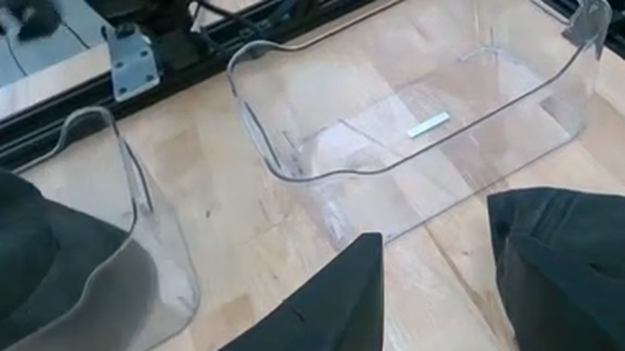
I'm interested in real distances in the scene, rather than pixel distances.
I'd like to know the distance between the point at (193, 145) and the point at (498, 323). Use a full sentence. -> Between the point at (193, 145) and the point at (498, 323), the distance is 33.8 cm.
What's the distance to the point at (131, 96) from the camera position? Use a full sentence. -> The point at (131, 96) has a depth from the camera of 59.8 cm.
If you measured from the camera, would the point at (112, 159) or the point at (498, 323) be closer? Use a full sentence. -> Of the point at (112, 159) and the point at (498, 323), the camera is closer to the point at (498, 323).
How far is the point at (454, 9) from me, looking through this camera? Use a full sentence. -> The scene depth at the point at (454, 9) is 55.4 cm.
In this picture, how far from the camera is the point at (269, 84)? Use a full sentence. -> The photo places the point at (269, 84) at a depth of 56.7 cm.
Depth of the point at (193, 145) from the viewer? Use a full sentence. -> The point at (193, 145) appears at a camera distance of 54.2 cm.
I need the actual distance from the point at (269, 84) to the point at (131, 96), not the on-screen one. Reply in plain English. -> Straight-line distance, the point at (269, 84) to the point at (131, 96): 15.1 cm.
